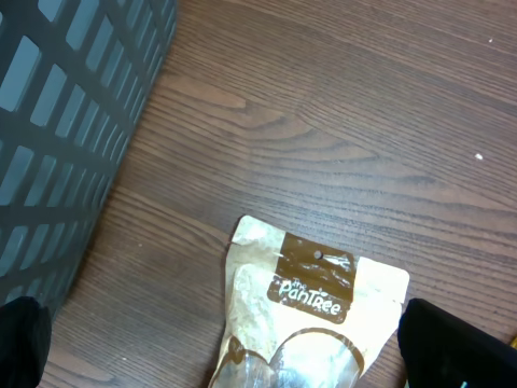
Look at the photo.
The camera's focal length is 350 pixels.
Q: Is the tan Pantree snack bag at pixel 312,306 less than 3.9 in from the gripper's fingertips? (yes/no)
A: no
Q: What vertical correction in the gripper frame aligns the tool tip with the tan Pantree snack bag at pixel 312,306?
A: down by 5.7 in
